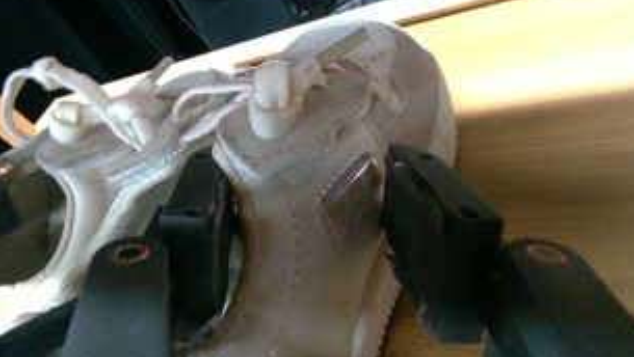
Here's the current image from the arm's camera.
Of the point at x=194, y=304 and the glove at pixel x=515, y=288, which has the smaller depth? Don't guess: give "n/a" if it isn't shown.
n/a
Where in the image do you see a sneaker, and how far from the camera (in mm)? Don't guess: give "n/a" if it isn't shown.
x=319, y=98, 109 mm
